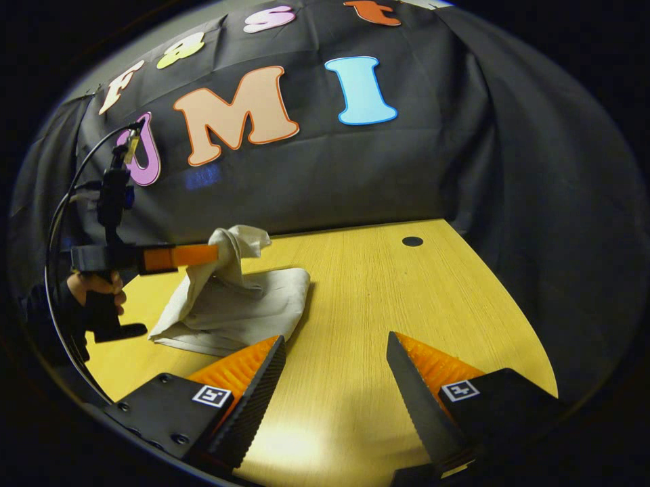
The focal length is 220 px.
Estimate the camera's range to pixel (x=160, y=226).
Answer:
28.0 inches
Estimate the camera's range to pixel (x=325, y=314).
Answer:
14.0 inches
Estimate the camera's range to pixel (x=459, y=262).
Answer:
15.7 inches
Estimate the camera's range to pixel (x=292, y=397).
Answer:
8.3 inches
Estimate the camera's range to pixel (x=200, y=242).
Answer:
30.0 inches
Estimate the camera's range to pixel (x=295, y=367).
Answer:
10.2 inches
